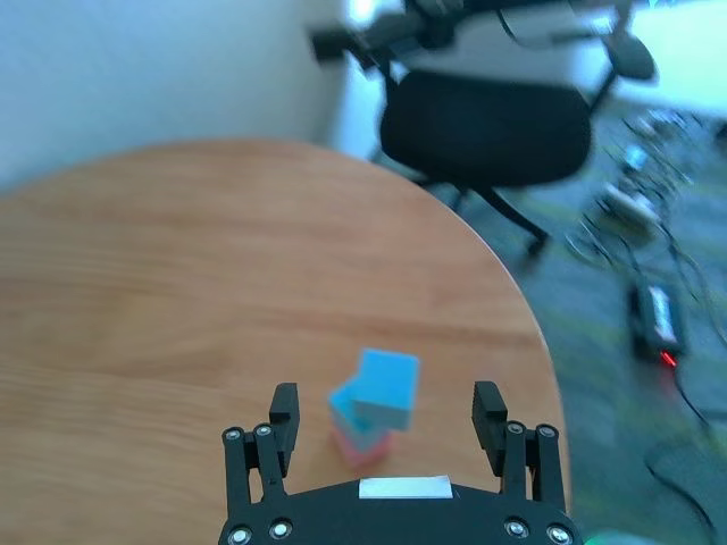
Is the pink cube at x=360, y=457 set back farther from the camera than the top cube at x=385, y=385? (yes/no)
Yes
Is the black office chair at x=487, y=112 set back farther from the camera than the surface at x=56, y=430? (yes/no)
Yes
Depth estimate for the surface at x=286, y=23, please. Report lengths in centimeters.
90.5
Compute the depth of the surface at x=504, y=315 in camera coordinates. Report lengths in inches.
14.2
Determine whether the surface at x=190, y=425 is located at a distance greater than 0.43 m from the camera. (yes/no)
No
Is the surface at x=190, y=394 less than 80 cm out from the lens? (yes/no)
Yes
